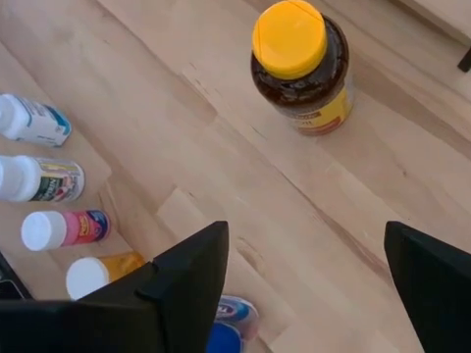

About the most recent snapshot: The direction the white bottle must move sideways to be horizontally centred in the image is right.
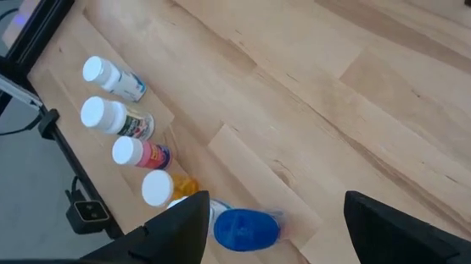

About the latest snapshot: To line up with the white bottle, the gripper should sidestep left.
